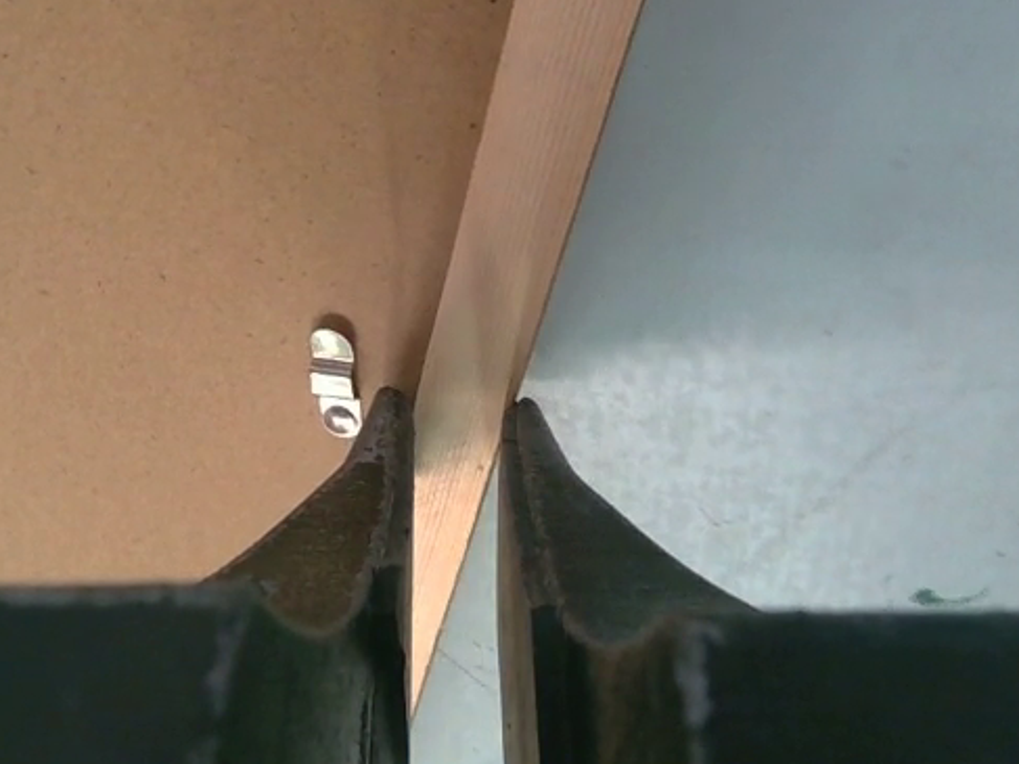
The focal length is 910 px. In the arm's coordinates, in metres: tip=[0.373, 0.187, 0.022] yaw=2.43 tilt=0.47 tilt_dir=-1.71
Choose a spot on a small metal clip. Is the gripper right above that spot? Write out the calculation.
Small metal clip: pixel (331, 350)
Where the gripper would land: (469, 397)
Error right in the picture ≈ -0.026 m
Error up in the picture ≈ 0.003 m
Picture right, in the arm's axes = (cos(yaw), sin(yaw)) = (cos(2.43), sin(2.43)) = (-0.757, 0.653)
Picture up, in the arm's axes = (-sin(yaw), cos(yaw)) = (-0.653, -0.757)
Move = error right × picture right + error up × picture up = -0.026 × (-0.757, 0.653) + 0.003 × (-0.653, -0.757) = (0.018, -0.019) m
New position = tip + move = (0.373, 0.187) + (0.018, -0.019) = (0.391, 0.168) m
Length of the move = √(0.018² + (-0.019)²) = 0.026 m
Lined up (within 0.02 m)? 0.026 ≥ 0.02, so no
